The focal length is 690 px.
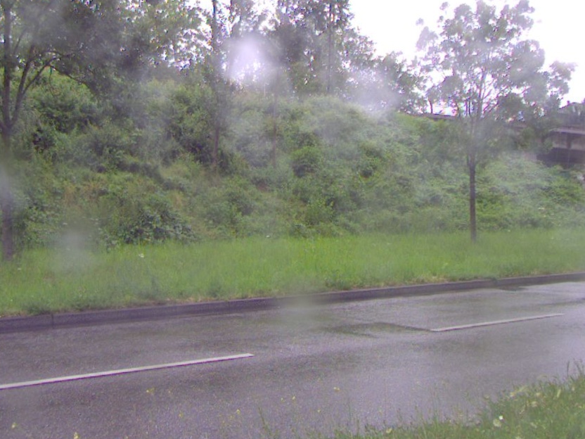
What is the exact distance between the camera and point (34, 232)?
52.0ft

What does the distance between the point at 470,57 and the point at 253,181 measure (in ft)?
27.6

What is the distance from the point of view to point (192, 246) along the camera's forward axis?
1539 centimetres

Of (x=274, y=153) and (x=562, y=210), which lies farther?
(x=562, y=210)

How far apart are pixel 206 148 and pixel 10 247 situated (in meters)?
11.9

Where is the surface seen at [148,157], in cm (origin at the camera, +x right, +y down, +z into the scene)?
(-465, -193, 2190)

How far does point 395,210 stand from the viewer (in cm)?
2443

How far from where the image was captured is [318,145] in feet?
94.0

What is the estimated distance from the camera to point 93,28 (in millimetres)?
11333

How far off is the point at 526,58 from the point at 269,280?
43.8 feet

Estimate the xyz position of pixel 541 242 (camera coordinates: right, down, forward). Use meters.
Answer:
(7.31, 0.62, 22.78)

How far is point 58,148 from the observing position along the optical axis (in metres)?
20.2

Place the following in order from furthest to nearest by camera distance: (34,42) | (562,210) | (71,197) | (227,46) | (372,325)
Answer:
1. (562,210)
2. (227,46)
3. (71,197)
4. (372,325)
5. (34,42)

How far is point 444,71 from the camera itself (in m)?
23.1

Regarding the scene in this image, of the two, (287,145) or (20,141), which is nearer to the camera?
(20,141)

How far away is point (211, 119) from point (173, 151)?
1674 mm

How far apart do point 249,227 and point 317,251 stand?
3367mm

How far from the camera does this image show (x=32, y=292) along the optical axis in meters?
9.67

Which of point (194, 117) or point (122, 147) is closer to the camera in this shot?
point (122, 147)

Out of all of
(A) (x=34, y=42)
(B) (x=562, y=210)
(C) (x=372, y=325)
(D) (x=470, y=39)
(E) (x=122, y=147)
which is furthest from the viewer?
(B) (x=562, y=210)

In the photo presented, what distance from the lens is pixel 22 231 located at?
1307 centimetres

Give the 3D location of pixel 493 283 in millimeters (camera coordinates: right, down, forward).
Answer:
(4018, 1239, 15446)

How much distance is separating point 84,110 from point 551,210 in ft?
63.4
